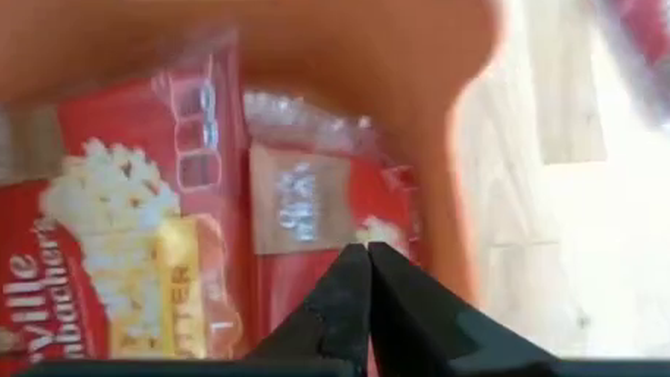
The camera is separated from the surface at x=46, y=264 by 145 millimeters.
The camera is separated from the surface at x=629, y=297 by 282 millimeters.
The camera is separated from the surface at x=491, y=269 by 263 millimeters.
